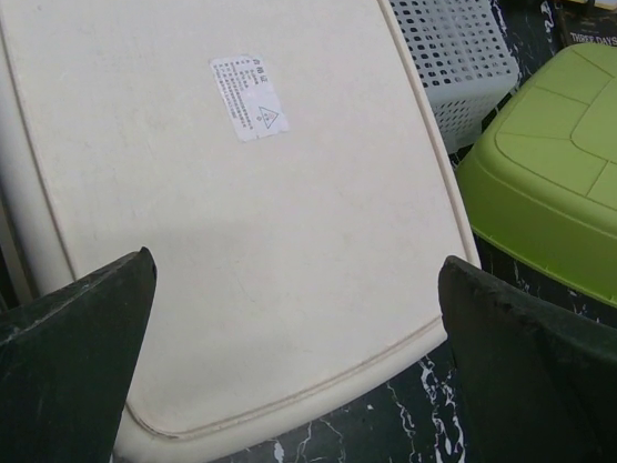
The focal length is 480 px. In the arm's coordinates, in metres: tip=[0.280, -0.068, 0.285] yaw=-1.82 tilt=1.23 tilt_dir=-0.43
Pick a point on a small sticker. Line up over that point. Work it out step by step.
Small sticker: pixel (249, 97)
Going straight down, the gripper lands at: (213, 290)
Offset right in the picture ≈ 0.012 m
Offset up in the picture ≈ 0.101 m
Picture right, in the arm's axes = (cos(yaw), sin(yaw)) = (cos(-1.82), sin(-1.82)) = (-0.247, -0.969)
Picture up, in the arm's axes = (-sin(yaw), cos(yaw)) = (0.969, -0.247)
Move = offset right × picture right + offset up × picture up = 0.012 × (-0.247, -0.969) + 0.101 × (0.969, -0.247) = (0.095, -0.037) m
Goal = tip + move = (0.280, -0.068) + (0.095, -0.037) = (0.375, -0.105) m
Length of the move = √(0.095² + (-0.037)²) = 0.102 m
Lined up to begin with (within 0.02 m)? 0.102 ≥ 0.02, so no
